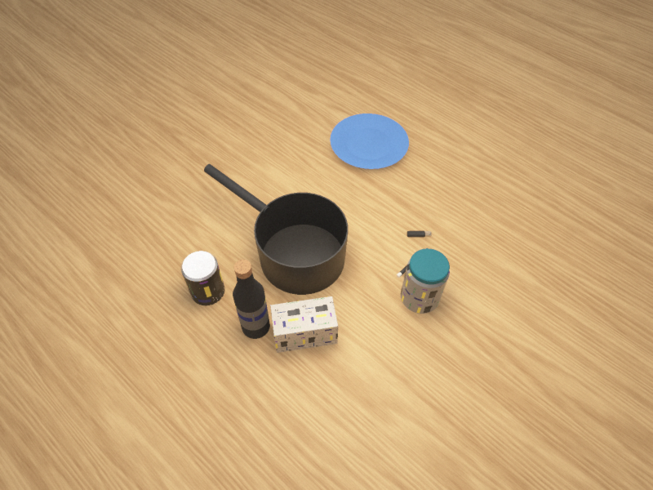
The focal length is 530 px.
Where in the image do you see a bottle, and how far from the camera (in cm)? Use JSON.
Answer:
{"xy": [250, 302], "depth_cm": 97.8}

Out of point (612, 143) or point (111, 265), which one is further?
point (612, 143)

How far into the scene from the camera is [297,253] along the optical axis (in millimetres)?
1216

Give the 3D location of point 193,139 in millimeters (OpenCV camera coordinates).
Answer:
(-361, -288, 1434)

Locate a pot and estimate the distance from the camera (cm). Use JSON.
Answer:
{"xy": [295, 238], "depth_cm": 124.1}

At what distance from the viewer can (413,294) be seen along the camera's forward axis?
1079 millimetres

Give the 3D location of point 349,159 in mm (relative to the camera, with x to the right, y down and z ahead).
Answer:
(61, -223, 1377)

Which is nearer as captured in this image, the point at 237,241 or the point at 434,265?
the point at 434,265

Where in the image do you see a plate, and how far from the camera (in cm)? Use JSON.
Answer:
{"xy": [369, 140], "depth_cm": 143.1}

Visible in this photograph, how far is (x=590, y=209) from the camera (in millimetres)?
1304

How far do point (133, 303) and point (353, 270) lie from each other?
1.595 ft

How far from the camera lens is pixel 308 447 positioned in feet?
3.19

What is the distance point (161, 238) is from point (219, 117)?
43.3 centimetres

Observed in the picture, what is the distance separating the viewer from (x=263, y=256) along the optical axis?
1.10 metres

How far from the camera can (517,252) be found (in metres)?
1.23

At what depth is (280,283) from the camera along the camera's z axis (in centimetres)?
114.0

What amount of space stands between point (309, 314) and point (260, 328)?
10.9cm

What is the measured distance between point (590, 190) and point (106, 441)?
1.24 m

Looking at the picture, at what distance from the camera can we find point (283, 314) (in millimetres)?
1040

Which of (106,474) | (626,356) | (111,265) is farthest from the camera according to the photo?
(111,265)

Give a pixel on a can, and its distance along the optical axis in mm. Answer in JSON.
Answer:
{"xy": [203, 278], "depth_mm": 1053}
